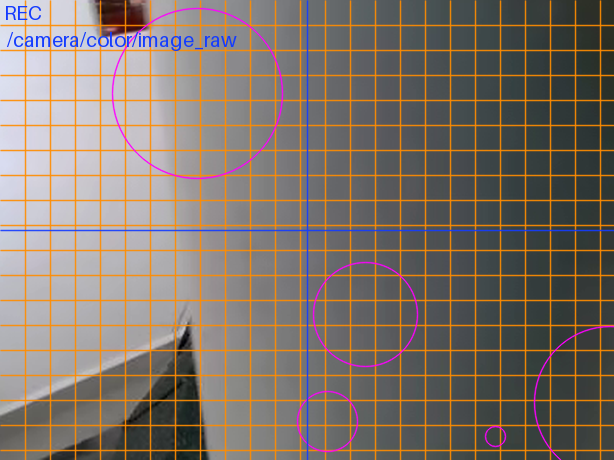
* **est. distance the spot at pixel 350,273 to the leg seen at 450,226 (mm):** 9
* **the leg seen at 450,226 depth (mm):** 46
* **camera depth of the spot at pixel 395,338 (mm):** 50
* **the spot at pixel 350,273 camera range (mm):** 49
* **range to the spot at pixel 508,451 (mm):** 54
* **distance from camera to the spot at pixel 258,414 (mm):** 59
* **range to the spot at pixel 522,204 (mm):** 45
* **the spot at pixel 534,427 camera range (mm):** 53
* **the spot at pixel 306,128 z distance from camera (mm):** 47
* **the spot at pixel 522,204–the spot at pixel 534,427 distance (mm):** 21
